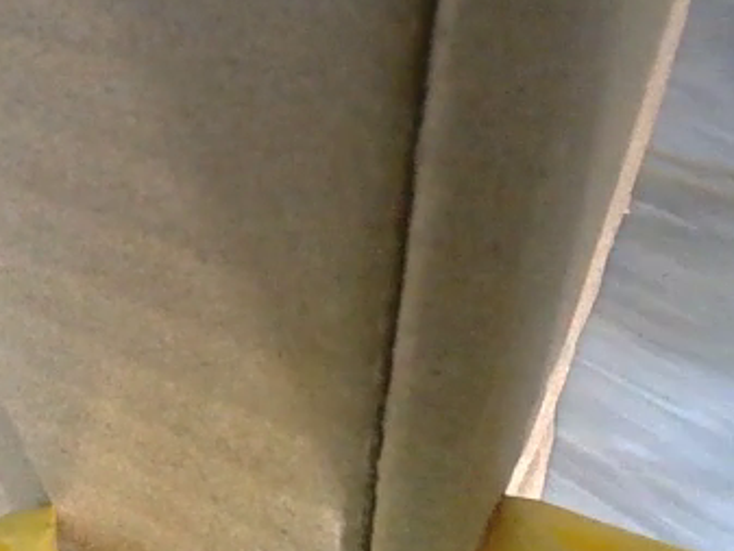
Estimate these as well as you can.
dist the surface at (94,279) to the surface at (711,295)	7cm.
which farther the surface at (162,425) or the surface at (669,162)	The surface at (669,162).
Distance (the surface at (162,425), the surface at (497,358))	3cm.
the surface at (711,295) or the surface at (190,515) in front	The surface at (190,515).
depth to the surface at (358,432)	7cm.
